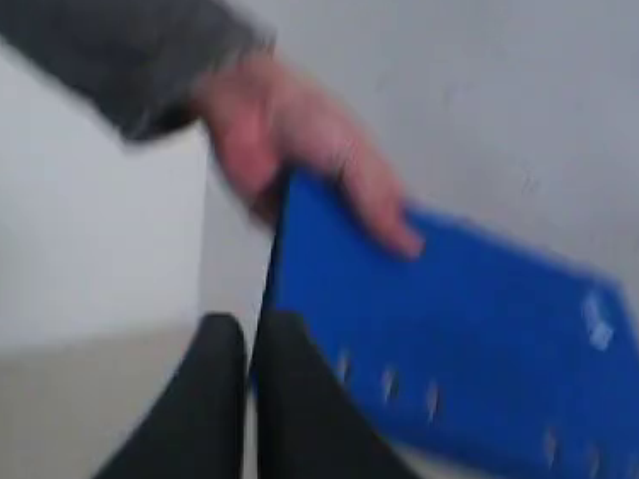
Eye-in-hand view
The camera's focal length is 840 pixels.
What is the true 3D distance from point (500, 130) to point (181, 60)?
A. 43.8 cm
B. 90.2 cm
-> A.
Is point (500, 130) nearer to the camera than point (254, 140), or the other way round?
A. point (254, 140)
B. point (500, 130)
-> A.
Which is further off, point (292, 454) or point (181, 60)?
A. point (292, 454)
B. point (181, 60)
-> B.
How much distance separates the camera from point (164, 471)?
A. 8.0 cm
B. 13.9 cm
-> A.
